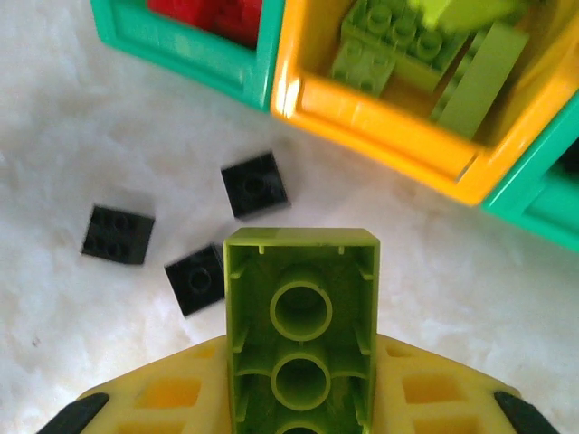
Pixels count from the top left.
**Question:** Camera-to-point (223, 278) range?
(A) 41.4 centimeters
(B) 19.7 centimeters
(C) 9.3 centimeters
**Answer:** B

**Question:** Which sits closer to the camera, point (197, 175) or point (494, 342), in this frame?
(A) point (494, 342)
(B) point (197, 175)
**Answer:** A

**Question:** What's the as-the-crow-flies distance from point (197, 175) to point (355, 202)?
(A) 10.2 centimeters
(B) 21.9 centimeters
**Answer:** A

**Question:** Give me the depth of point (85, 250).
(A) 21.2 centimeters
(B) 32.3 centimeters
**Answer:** A

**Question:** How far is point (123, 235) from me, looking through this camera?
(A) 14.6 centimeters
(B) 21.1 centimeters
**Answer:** B

